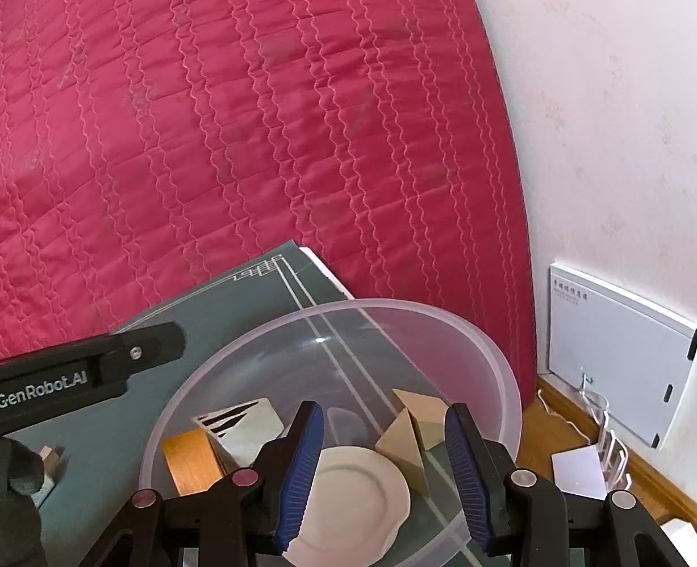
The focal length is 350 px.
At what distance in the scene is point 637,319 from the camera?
1.656 ft

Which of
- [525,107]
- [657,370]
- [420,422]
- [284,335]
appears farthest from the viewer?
[525,107]

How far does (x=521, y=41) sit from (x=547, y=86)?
11.5 cm

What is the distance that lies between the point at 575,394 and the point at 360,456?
0.87 meters

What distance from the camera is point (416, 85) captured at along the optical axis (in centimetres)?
57.0

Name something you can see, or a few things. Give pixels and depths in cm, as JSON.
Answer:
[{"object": "white wall box", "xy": [619, 356], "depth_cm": 57.1}, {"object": "orange block", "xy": [187, 460], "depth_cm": 16.3}, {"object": "white disc", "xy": [352, 509], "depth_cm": 13.0}, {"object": "bowl", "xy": [494, 366], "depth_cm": 16.8}, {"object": "striped triangle", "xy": [241, 421], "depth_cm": 18.7}]

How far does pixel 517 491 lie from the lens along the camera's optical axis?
62 millimetres

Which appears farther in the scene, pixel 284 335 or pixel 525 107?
pixel 525 107

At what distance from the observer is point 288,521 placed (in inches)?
2.61

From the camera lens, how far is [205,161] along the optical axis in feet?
1.69

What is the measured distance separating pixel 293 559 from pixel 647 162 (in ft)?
2.21

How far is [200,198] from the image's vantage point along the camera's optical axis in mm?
530

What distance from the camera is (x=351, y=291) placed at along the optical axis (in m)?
0.64

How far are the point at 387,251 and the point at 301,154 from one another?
232mm

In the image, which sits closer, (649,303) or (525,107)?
(649,303)

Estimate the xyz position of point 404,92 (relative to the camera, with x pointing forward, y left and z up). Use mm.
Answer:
(569, -93, 351)

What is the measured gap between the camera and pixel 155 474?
0.16m

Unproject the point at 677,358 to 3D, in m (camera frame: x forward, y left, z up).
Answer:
(0.414, -0.594, -0.117)
